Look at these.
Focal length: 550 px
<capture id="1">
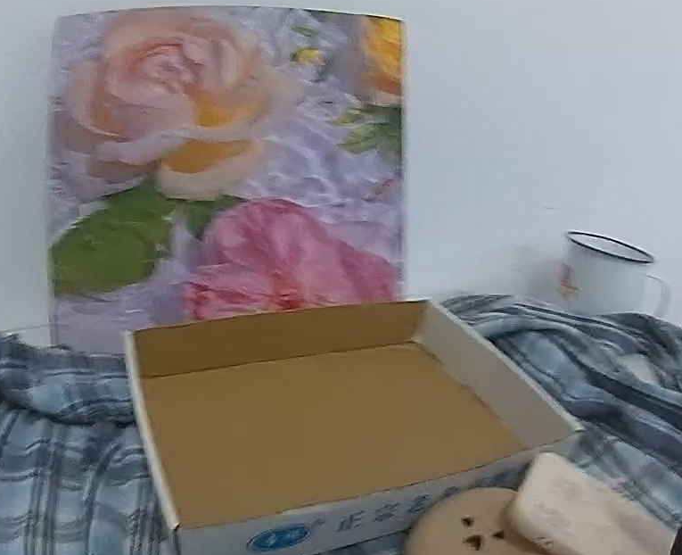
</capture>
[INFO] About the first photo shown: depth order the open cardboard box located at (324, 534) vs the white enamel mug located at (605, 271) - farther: The white enamel mug
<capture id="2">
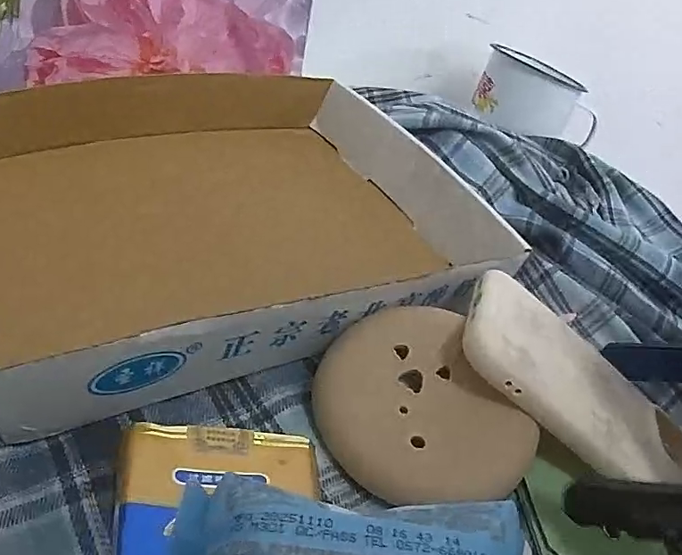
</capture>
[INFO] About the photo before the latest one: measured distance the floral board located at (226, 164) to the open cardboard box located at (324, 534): 0.295 metres
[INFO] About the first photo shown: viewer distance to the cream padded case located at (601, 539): 0.214 metres
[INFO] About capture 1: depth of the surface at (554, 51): 0.580 metres
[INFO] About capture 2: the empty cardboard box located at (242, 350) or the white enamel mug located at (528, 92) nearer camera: The empty cardboard box
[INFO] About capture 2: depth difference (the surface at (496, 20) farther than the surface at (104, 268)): 0.349 metres
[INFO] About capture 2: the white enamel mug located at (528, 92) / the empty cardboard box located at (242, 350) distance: 0.412 metres
